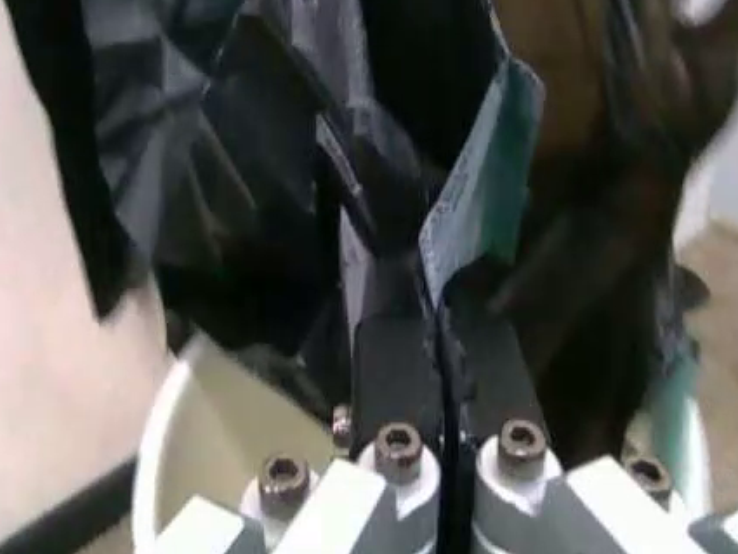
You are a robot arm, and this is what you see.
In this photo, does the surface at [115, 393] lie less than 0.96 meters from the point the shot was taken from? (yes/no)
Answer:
Yes
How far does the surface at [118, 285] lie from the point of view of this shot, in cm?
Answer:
43.7 centimeters
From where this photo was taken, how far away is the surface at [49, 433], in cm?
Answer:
52.4 centimeters
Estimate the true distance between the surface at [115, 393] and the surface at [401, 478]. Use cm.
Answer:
52.6 centimeters
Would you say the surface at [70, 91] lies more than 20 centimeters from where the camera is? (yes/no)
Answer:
Yes
